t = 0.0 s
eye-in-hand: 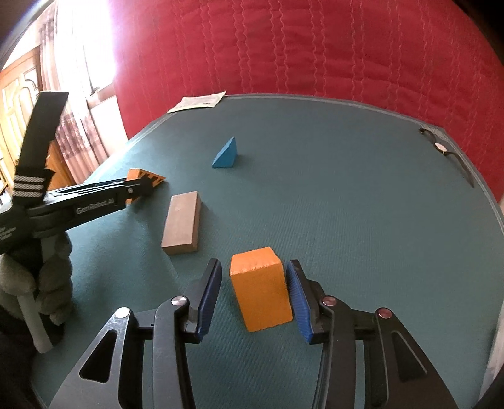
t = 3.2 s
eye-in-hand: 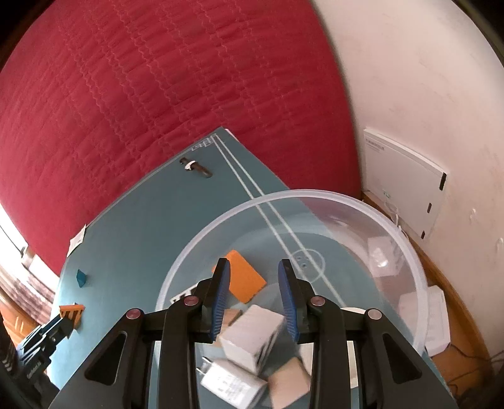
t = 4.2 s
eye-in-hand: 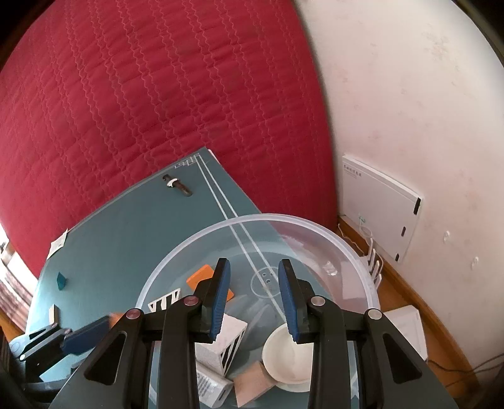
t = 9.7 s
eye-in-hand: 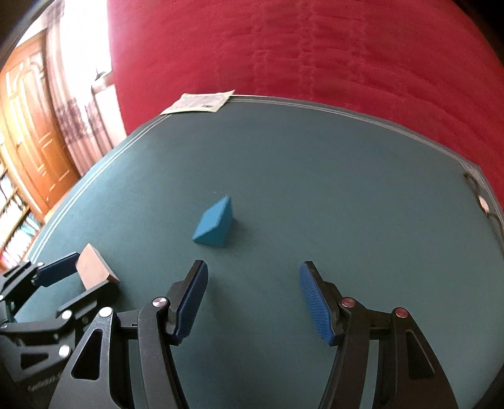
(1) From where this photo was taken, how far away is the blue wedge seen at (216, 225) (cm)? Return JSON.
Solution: {"answer_cm": 12.3}
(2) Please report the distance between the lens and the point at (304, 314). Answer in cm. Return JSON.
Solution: {"answer_cm": 10.8}
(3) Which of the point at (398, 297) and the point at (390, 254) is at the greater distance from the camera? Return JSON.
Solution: {"answer": "point at (390, 254)"}
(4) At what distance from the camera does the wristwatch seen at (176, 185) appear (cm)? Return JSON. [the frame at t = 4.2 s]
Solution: {"answer_cm": 39.7}
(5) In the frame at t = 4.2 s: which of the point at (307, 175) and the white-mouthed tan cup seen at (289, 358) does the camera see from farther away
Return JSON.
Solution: {"answer": "point at (307, 175)"}
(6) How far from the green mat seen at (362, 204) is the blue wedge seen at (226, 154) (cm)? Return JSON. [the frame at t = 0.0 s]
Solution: {"answer_cm": 15.3}
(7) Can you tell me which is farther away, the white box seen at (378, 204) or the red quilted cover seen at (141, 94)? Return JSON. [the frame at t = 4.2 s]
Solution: {"answer": "white box"}
